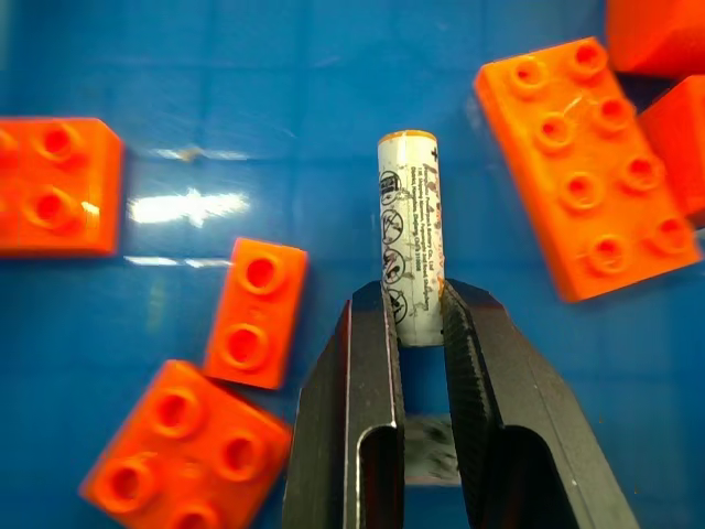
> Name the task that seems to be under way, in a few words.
Picking up a battery.
> How far is the small two-stud brick at column 250, row 313 from where the picture was taken?
9.4 cm.
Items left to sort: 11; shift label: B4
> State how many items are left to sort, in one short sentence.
There are 11 items left to sort.
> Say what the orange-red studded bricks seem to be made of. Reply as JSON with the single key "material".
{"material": "plastic"}
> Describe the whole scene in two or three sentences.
A dark two-jawed gripper reaches in from the bottom edge, with its jaws on either side of the lower end of a white battery with printed text and symbols. Bright orange-red toy bricks with round studs lie to the left and right. Everything rests on a shiny blue surface that reflects a bright light.
